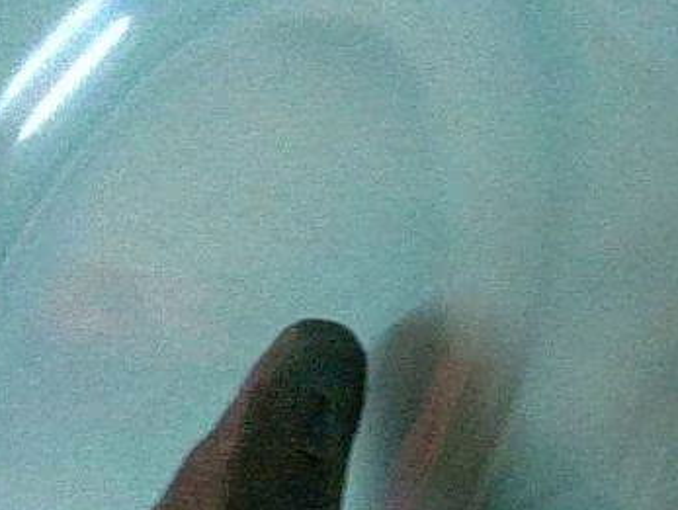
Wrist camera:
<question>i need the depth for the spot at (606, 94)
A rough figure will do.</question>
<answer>9 cm</answer>
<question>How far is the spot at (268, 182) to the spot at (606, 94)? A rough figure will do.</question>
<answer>7 cm</answer>
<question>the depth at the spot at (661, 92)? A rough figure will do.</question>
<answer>8 cm</answer>
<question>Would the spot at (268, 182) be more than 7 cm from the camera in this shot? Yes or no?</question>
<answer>yes</answer>
